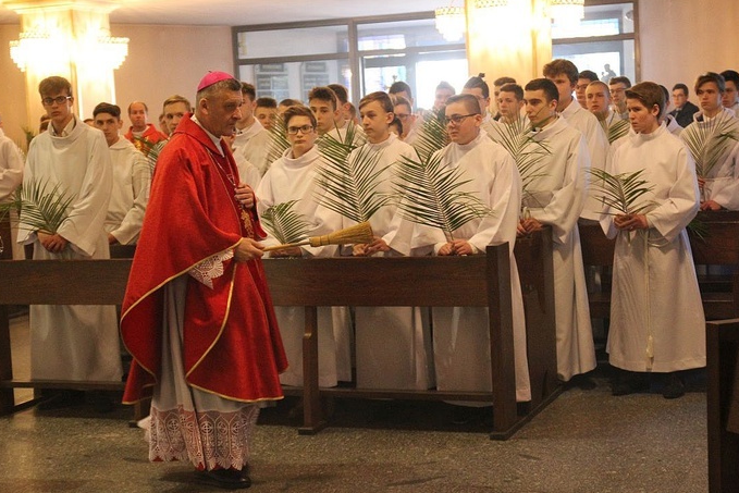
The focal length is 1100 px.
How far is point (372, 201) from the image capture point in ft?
19.1

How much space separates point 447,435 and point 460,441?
5.2 inches

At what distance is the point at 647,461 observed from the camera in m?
4.68

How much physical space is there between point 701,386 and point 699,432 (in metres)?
1.05

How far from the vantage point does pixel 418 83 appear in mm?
16866

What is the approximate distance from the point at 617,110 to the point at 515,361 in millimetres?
4428

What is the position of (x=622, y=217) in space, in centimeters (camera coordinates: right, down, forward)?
(136, -16, 590)

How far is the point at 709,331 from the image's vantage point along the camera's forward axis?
263 cm

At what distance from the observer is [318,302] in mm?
5531

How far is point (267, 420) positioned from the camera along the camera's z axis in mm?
5855

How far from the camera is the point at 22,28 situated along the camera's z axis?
13.5 metres

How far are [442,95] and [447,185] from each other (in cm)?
330

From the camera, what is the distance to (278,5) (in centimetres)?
1491

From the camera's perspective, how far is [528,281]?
229 inches

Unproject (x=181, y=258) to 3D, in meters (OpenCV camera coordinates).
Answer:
(-0.76, 0.05, 4.45)

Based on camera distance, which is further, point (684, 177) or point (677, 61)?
point (677, 61)

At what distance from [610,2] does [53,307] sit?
10.5 m

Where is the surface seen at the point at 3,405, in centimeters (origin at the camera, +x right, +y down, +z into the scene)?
(-208, 90, 626)

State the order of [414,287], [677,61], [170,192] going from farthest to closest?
[677,61]
[414,287]
[170,192]

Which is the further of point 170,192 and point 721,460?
point 170,192

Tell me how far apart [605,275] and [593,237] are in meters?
0.69

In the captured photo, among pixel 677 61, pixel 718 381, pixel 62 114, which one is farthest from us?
pixel 677 61

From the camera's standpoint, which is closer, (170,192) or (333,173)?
(170,192)
